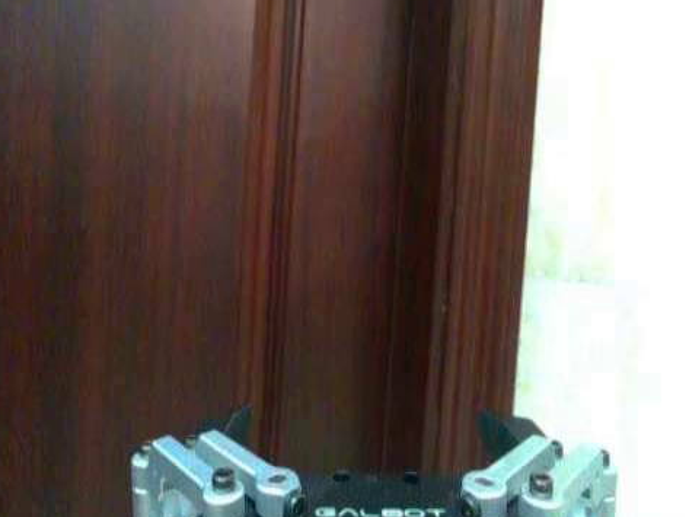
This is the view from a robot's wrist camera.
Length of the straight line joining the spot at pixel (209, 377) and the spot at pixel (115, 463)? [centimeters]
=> My estimate is 10.9 centimeters.
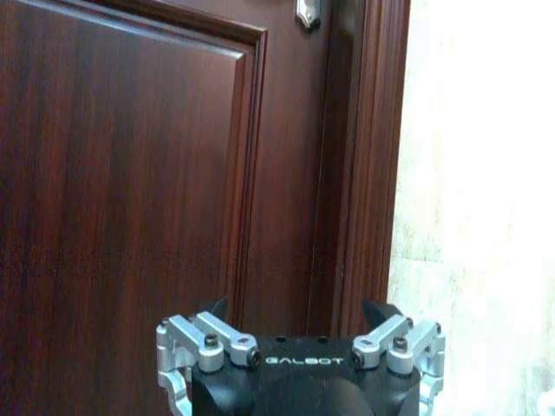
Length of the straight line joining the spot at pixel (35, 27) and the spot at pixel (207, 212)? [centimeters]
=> My estimate is 31.7 centimeters.
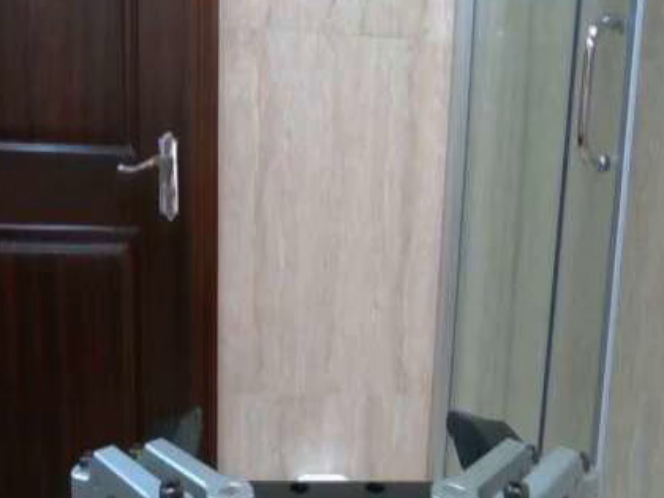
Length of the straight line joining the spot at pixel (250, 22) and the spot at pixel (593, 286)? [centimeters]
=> My estimate is 74.3 centimeters.
